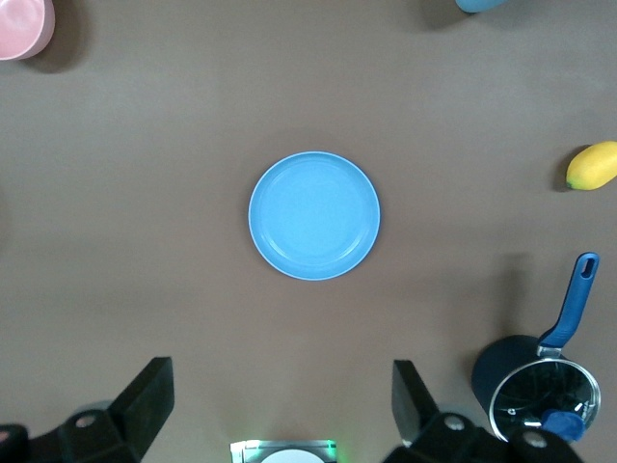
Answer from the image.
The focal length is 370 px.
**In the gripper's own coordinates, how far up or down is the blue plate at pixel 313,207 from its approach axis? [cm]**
up: 5.0 centimetres

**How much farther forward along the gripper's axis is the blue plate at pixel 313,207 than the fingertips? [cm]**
about 42.4 centimetres

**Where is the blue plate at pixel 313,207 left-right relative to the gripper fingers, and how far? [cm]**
right: 1.9 centimetres

